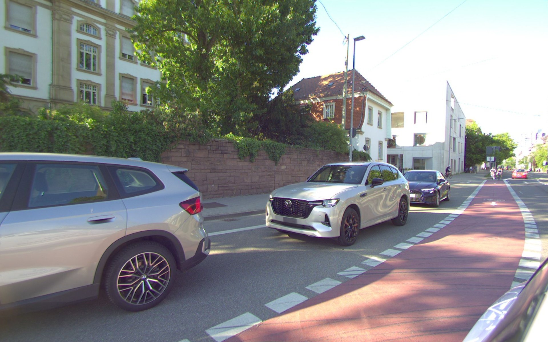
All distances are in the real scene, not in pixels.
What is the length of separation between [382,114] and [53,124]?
29.2 meters

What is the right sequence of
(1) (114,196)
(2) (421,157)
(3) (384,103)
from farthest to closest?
(2) (421,157), (3) (384,103), (1) (114,196)

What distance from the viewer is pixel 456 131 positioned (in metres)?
48.6

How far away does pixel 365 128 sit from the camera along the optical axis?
26558 mm

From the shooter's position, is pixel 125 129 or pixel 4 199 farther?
pixel 125 129

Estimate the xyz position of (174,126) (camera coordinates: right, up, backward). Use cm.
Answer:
(-362, 148, -1069)

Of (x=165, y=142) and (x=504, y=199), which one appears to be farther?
(x=504, y=199)

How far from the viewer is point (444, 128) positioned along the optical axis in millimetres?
41102

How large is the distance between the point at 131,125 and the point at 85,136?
4.50ft

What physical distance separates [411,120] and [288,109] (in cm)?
3303

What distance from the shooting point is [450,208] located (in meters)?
10.5

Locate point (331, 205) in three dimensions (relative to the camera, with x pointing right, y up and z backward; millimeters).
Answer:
(1147, -676, -5280)

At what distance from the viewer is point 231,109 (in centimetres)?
1480

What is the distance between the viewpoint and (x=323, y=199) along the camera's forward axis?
5.35m

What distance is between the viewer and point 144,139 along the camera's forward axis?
9456 mm

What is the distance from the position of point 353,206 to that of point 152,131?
23.7 ft

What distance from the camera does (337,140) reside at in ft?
64.3

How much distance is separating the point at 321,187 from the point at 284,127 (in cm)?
1292

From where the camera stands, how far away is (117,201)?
9.60ft

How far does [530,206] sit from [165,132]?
1392 cm

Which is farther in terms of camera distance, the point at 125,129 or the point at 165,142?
the point at 165,142

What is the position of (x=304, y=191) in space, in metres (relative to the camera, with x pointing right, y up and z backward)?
(0.67, -0.45, -5.60)

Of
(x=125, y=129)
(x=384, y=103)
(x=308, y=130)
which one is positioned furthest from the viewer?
(x=384, y=103)
